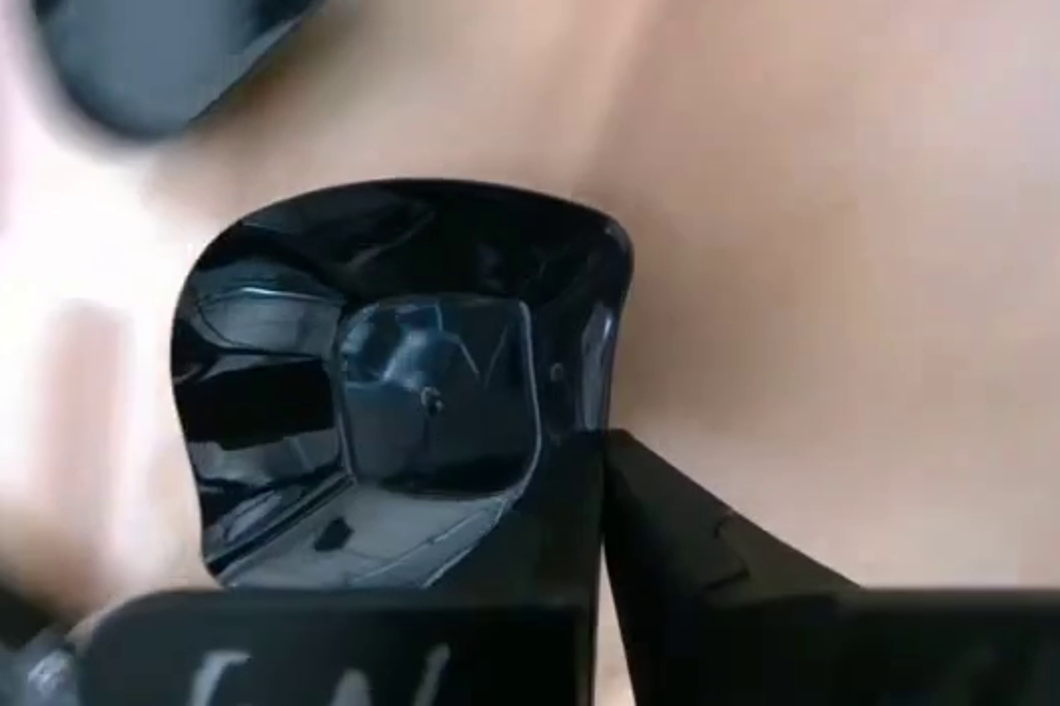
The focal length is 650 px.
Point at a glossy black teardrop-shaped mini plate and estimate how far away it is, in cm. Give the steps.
Location: (404, 304)
Edge pixels: (176, 383), (607, 383)
Span in the image = 607 − 176 = 431 px
True span ≈ 8.4 cm
Depth = focal length × true span ÷ span in the image = 650 × 8.4 ÷ 431 = 12.7 cm
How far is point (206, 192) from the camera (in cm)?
13.9
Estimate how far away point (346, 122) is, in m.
0.126
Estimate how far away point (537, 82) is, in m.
0.113
